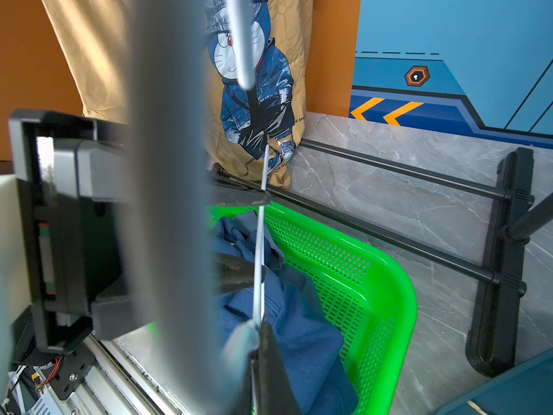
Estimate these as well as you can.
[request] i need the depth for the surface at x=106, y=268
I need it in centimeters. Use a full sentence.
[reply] Looking through the camera, the surface at x=106, y=268 is about 10.3 centimeters away.
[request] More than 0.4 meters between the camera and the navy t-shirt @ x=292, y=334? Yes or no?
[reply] No
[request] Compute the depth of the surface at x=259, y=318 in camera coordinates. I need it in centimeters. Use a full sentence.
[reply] The distance from the camera to the surface at x=259, y=318 is 9.9 centimeters.
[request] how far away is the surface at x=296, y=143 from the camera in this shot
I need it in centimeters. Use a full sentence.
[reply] The range from the camera to the surface at x=296, y=143 is 58.4 centimeters.
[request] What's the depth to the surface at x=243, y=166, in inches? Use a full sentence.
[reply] The camera is separated from the surface at x=243, y=166 by 19.2 inches.
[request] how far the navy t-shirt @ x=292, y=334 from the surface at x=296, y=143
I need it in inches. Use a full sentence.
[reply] In the real scene, the navy t-shirt @ x=292, y=334 and the surface at x=296, y=143 are separated by 16.4 inches, point to point.
